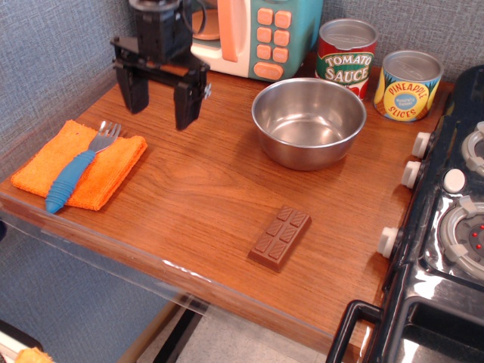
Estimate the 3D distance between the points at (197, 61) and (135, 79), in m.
0.072
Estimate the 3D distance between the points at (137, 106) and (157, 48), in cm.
7.7
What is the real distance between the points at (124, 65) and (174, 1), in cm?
7.8
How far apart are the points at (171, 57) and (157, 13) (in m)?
0.042
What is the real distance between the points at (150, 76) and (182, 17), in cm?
6.0
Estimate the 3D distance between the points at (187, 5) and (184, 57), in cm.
4.3
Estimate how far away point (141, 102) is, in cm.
44.9
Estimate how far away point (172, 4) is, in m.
0.366
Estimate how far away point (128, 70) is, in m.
0.416
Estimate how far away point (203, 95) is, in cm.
39.9
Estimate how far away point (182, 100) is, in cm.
40.1
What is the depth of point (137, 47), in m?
0.407
